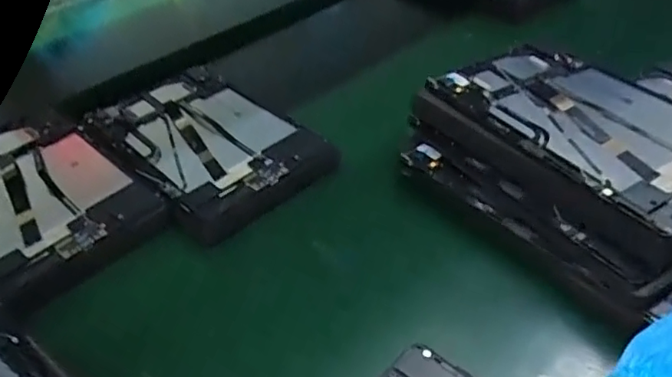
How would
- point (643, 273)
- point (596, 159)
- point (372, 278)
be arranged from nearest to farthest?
point (643, 273)
point (596, 159)
point (372, 278)

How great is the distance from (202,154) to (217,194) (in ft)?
0.214

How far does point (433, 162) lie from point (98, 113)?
0.360 meters

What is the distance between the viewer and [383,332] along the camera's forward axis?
421mm

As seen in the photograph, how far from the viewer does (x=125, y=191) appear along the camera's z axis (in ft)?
1.616

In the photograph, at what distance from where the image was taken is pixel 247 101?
58.4 cm

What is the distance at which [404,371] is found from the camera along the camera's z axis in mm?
334

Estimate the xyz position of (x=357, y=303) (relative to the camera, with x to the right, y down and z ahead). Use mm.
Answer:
(16, 90, 428)

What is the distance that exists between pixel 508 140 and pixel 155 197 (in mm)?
301

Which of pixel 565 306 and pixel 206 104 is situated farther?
pixel 206 104

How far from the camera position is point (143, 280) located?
1.399 ft

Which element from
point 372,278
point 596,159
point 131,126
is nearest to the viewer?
point 596,159

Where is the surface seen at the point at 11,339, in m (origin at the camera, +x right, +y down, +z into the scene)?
(-0.216, 0.101, 0.366)

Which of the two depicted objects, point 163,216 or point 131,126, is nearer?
point 163,216

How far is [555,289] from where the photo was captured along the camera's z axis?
1.338 ft

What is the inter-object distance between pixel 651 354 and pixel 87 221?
0.418 meters

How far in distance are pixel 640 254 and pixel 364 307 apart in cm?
19.9

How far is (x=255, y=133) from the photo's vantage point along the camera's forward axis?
1.787ft

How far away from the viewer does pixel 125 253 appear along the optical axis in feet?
1.435

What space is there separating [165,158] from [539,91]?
34.8 centimetres

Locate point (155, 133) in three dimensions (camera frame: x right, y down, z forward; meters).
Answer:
(-0.184, -0.056, 0.560)

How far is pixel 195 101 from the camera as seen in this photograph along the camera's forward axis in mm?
588
